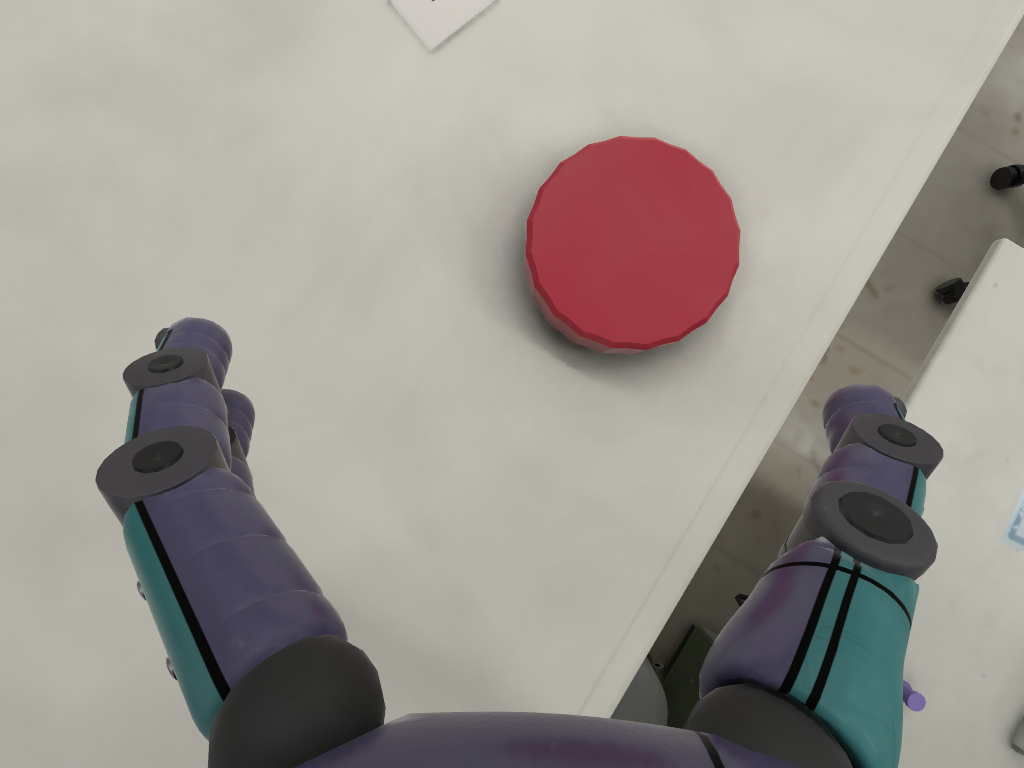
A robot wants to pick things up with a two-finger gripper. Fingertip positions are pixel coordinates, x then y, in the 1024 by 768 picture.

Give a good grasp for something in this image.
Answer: [[535, 183], [709, 325]]

